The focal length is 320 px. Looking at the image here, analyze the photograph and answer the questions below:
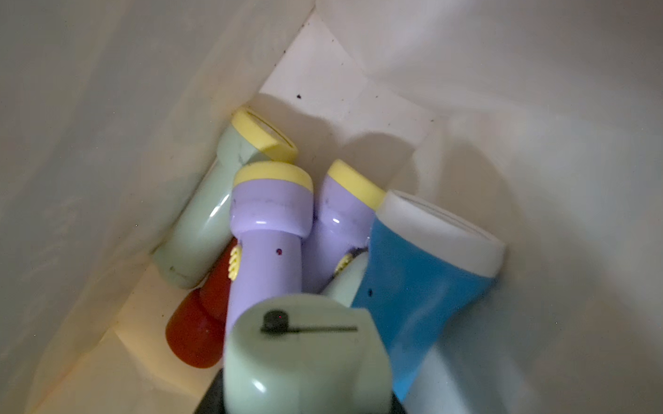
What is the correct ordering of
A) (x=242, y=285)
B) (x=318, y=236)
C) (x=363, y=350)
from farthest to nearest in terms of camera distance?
(x=318, y=236)
(x=242, y=285)
(x=363, y=350)

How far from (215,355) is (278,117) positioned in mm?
153

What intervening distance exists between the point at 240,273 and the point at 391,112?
0.138 meters

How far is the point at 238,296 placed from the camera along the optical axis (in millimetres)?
140

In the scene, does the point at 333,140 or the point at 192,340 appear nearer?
the point at 192,340

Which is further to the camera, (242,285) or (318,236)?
(318,236)

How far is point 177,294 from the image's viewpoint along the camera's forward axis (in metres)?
0.212

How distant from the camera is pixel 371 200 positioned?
165 millimetres

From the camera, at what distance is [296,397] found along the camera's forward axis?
6.6 centimetres

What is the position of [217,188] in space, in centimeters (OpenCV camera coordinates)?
(-7.2, -1.1, 18.7)

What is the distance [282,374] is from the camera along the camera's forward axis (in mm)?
66

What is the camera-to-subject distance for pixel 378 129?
0.217 m

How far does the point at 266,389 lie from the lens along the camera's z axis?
0.066 m

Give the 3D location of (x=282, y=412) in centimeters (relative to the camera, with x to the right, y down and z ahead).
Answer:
(-1.1, 4.1, 6.6)

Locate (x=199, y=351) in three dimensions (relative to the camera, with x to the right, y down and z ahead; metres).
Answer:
(-0.084, 0.085, 0.189)

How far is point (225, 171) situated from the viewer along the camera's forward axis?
0.186 m

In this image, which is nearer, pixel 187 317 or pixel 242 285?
pixel 242 285

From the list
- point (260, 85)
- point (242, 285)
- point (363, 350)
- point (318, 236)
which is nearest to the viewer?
point (363, 350)

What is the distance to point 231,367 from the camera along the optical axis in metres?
0.070

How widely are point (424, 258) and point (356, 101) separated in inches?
5.38

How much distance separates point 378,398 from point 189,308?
6.26 inches

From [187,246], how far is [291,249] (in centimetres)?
8.1

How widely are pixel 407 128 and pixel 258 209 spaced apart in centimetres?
11.4
